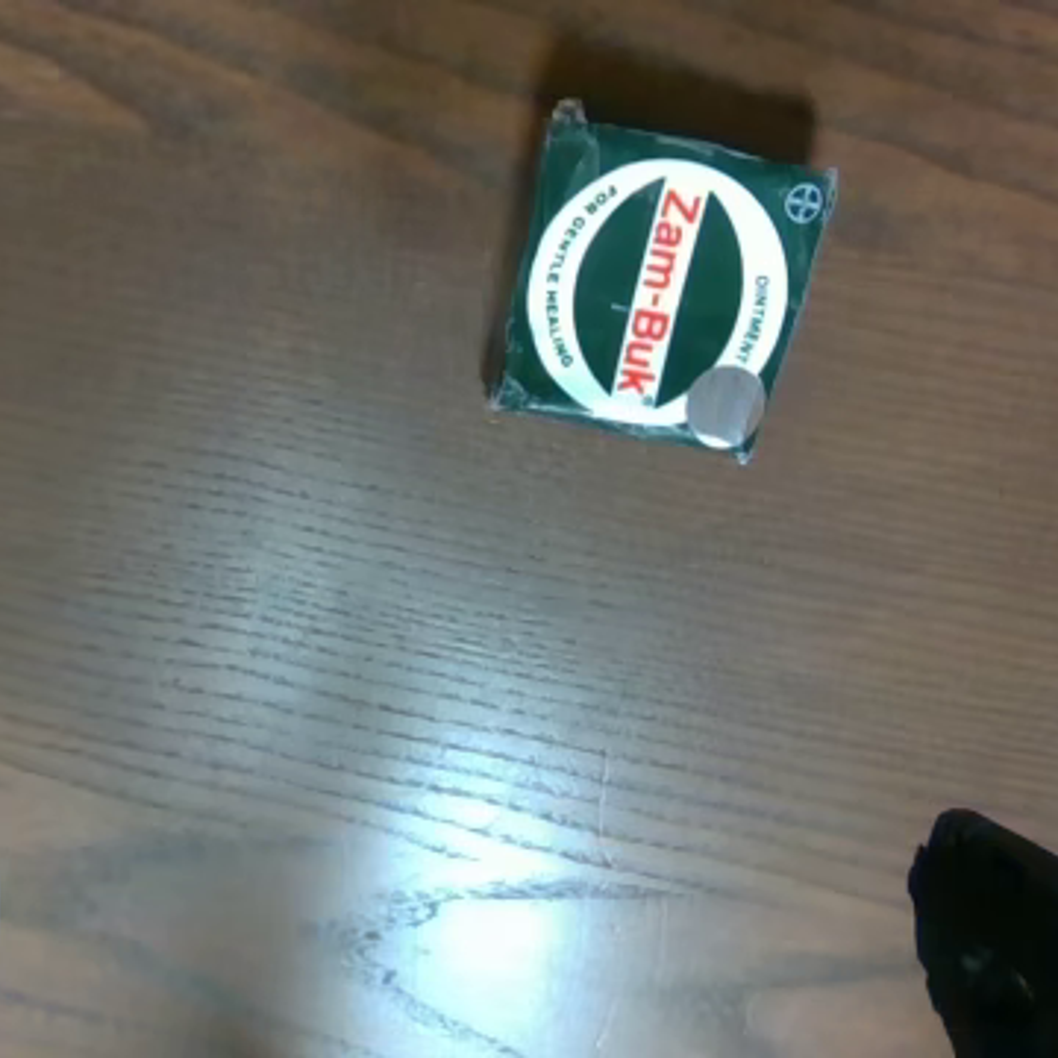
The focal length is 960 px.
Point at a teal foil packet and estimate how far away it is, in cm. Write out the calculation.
Position in the image: (674, 239)
Opposite edges: (624, 430), (696, 142)
Apparent span = √((696 − 624)² + (430 − 142)²) = 297 px
Actual span ≈ 6.1 cm
Distance = focal length × actual span ÷ apparent span = 960 × 6.1 ÷ 297 = 19.7 cm
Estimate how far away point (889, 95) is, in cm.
21.3
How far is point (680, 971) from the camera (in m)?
0.282
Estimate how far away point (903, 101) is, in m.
0.214
